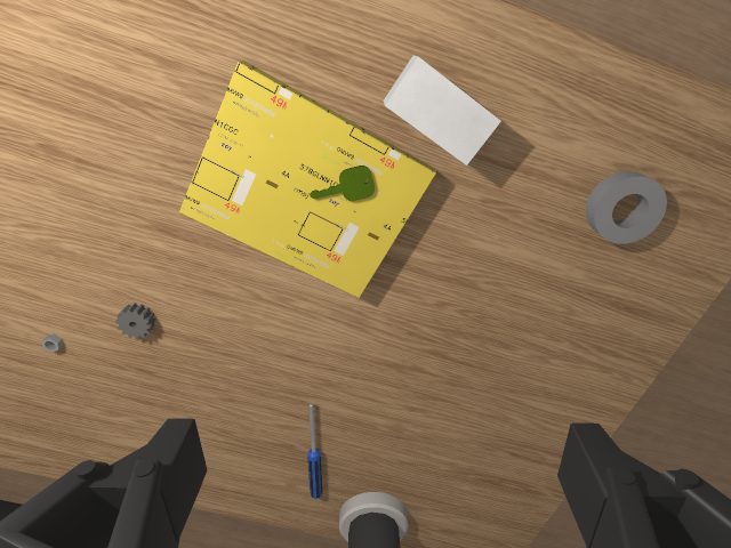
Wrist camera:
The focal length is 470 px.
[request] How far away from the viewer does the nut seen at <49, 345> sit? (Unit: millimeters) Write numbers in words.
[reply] Five hundred millimetres
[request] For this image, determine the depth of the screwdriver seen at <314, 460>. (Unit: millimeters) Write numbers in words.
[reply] Five hundred sixty millimetres
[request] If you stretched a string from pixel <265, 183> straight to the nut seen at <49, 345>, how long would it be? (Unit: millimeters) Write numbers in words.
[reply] Three hundred nine millimetres
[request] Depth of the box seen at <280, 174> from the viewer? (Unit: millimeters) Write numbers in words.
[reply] Four hundred one millimetres
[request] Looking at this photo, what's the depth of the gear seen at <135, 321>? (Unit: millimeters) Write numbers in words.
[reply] Four hundred seventy-four millimetres
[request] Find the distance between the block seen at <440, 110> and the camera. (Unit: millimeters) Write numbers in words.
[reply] Three hundred sixty-three millimetres
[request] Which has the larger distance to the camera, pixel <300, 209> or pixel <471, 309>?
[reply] Pixel <471, 309>
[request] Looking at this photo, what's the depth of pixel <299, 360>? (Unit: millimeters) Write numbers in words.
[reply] Five hundred fourteen millimetres
